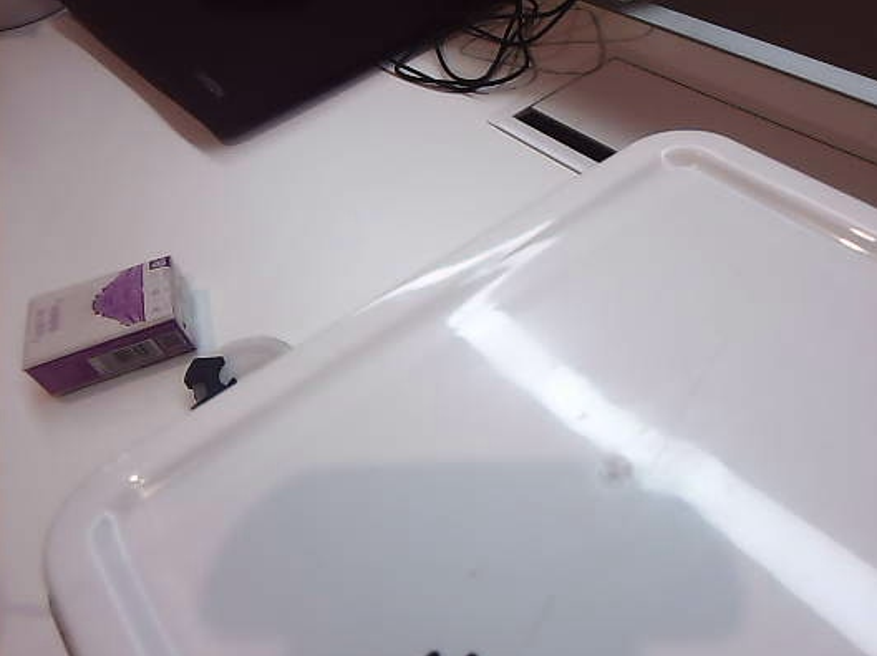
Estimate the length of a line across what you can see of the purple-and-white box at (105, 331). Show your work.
Actual span: about 5.1 cm
Edge pixels: (90, 283), (118, 373)
Span in the image = sqrt((118 - 90)^2 + (373 - 283)^2) = 94 px
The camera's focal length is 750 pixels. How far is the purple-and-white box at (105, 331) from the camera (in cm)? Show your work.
Depth = focal length * actual span / span in the image = 750 * 5.1 / 94 = 40.7 cm
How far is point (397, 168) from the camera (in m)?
0.474
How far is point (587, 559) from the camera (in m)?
0.141
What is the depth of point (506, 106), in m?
0.501
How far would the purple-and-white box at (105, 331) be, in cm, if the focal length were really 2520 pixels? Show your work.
Depth = focal length * actual span / span in the image = 2520 * 5.1 / 94 = 136.7 cm
